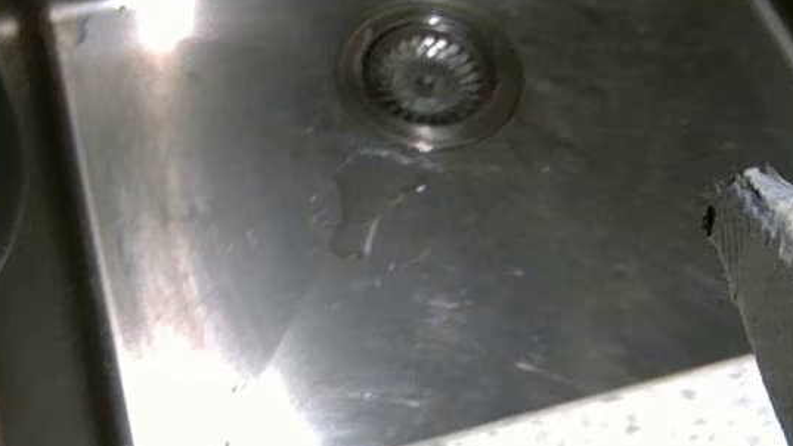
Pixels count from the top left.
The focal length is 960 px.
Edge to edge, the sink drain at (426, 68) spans 11 cm.
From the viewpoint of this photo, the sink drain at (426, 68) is 61 cm away.
